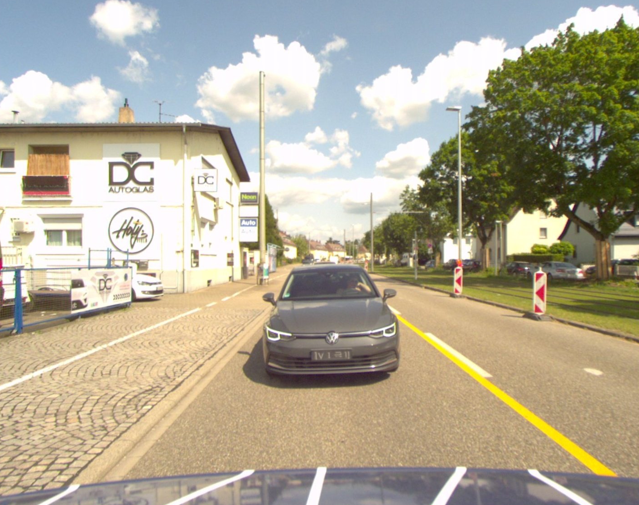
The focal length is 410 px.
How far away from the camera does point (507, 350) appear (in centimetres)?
721

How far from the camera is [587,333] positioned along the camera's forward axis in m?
8.70

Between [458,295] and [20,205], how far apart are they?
62.3 ft

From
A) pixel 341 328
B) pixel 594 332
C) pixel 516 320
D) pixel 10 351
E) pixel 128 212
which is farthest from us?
pixel 128 212

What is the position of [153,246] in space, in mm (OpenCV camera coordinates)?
(-7185, -242, 17931)

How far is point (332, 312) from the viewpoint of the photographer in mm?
5627

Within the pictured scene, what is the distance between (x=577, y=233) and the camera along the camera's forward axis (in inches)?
1862

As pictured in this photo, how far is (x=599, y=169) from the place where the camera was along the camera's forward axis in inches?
888

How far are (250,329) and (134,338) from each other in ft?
8.41

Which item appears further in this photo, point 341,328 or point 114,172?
point 114,172

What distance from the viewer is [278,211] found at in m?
77.7

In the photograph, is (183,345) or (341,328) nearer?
(341,328)

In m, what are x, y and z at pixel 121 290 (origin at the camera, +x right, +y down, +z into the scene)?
(-5.75, 1.11, 11.94)

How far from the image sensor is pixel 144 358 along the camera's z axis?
22.4 ft

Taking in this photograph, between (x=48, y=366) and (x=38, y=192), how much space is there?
1458 centimetres

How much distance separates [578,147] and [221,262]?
78.0ft

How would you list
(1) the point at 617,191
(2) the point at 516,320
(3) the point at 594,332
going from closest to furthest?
(3) the point at 594,332, (2) the point at 516,320, (1) the point at 617,191

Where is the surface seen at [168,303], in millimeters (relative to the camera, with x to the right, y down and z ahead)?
(-5450, 1852, 14883)

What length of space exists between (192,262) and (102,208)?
177 inches

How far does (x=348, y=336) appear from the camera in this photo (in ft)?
15.9

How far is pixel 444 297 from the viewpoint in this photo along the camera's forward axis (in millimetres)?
17284

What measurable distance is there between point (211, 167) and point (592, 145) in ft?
77.6

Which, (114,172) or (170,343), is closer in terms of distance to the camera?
(170,343)
